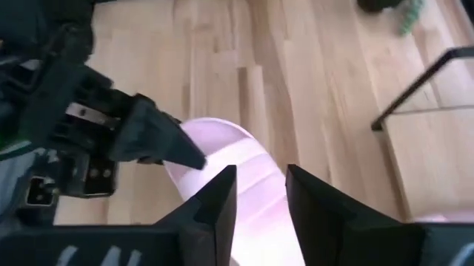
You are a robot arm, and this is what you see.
[INFO] left or right from the fingertips to the slide at pixel (198, 140): left
[INFO] the slide at pixel (198, 140) forward distance from tips along the gripper's axis: 121 millimetres
